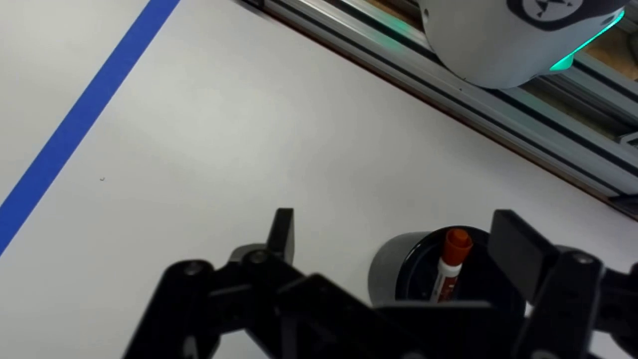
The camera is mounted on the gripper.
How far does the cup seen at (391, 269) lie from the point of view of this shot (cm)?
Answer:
Approximately 28.8 centimetres.
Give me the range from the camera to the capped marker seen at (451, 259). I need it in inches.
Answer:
Approximately 10.5 inches.
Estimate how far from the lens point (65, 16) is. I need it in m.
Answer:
Approximately 0.346 metres.
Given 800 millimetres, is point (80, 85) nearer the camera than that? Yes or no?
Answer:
Yes.
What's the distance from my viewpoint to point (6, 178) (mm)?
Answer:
Approximately 318 millimetres.
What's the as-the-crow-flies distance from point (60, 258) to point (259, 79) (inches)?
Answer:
Approximately 9.4 inches.
